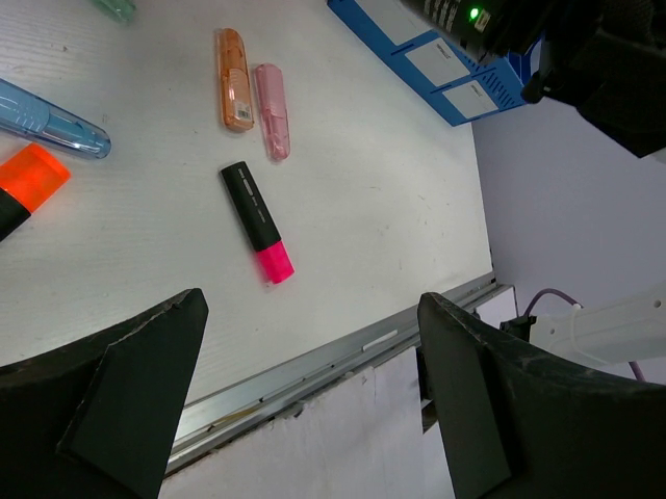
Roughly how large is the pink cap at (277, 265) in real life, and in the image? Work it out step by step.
Real size ~ 3.2 cm
Edges: (268, 248), (285, 280)
Size in pixels = sqrt((285 - 268)**2 + (280 - 248)**2) = 36 px
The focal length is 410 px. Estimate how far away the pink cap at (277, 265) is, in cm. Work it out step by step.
Depth = focal length * real size / size in pixels = 410 * 3.2 / 36 = 36.4 cm
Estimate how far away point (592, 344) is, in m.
0.407
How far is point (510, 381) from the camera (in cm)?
7.6
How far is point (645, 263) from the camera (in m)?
0.673
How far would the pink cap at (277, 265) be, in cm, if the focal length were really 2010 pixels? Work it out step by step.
Depth = focal length * real size / size in pixels = 2010 * 3.2 / 36 = 178.7 cm
